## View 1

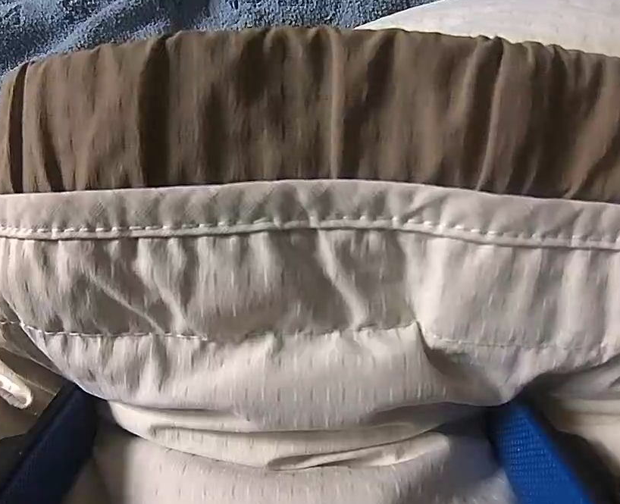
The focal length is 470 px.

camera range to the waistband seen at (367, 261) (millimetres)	76
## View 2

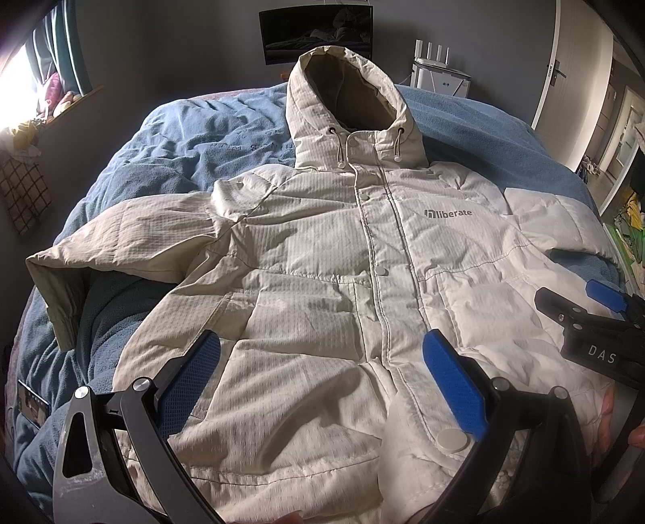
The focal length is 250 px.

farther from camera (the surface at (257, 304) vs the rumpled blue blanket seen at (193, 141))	rumpled blue blanket seen at (193, 141)
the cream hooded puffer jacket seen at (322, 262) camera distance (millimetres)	318
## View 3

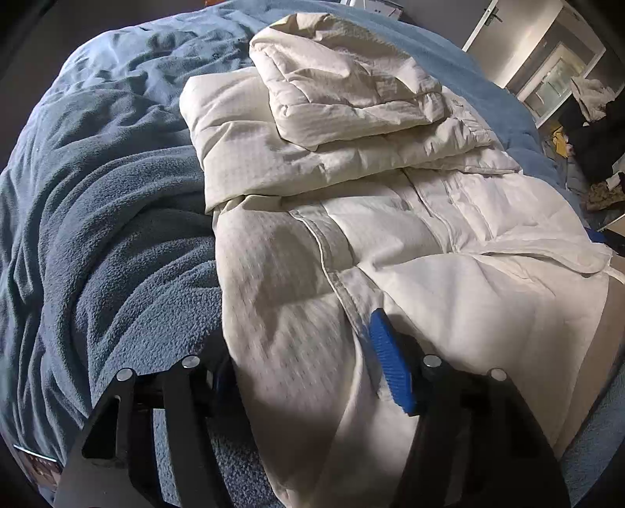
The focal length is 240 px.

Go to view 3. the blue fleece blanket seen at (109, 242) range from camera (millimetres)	128
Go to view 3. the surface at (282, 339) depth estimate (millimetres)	103
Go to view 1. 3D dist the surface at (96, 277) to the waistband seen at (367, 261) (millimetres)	48
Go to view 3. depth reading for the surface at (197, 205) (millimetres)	189
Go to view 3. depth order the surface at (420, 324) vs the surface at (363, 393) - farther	surface at (420, 324)
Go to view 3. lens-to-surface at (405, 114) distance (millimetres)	232
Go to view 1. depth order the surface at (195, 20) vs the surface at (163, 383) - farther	surface at (195, 20)
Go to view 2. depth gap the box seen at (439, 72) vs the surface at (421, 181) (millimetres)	710
